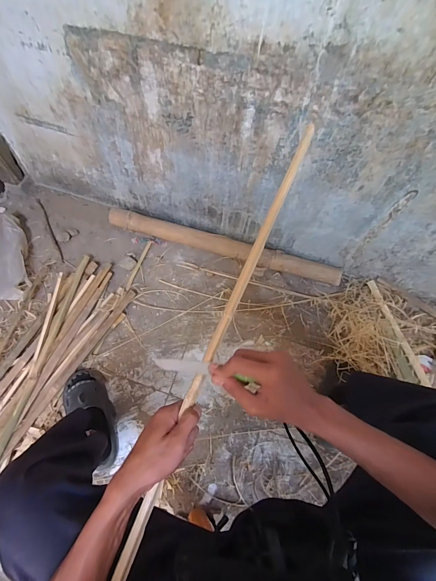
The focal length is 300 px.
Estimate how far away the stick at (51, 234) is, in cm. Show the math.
Edges: (37, 198), (63, 263)
Actual size ≈ 27.0 cm
Apparent size = √((63 − 37)² + (263 − 198)²) = 70 px
Distance = focal length × actual size ÷ apparent size = 300 × 27.0 ÷ 70 = 115.7 cm
